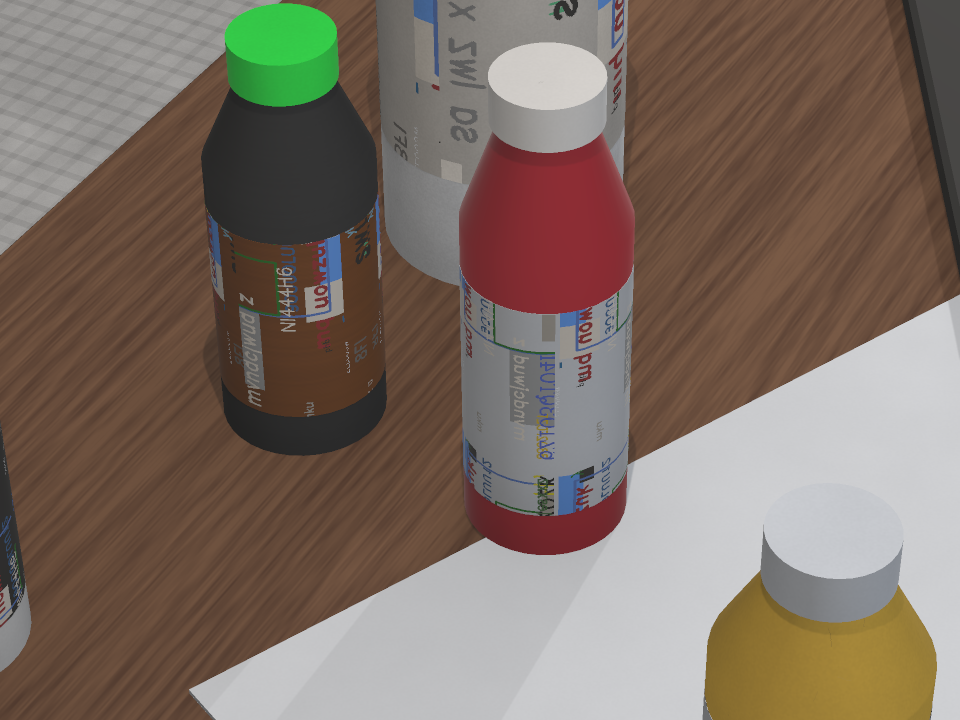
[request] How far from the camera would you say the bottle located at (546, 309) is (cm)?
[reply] 72.7
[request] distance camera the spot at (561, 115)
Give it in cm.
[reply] 69.8
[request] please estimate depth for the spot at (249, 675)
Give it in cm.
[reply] 75.0
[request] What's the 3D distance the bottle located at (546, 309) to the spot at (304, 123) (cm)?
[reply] 8.6
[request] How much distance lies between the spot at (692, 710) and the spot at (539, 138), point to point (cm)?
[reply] 15.6
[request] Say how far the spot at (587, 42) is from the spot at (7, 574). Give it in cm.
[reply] 23.2
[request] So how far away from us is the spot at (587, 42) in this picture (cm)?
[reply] 82.8
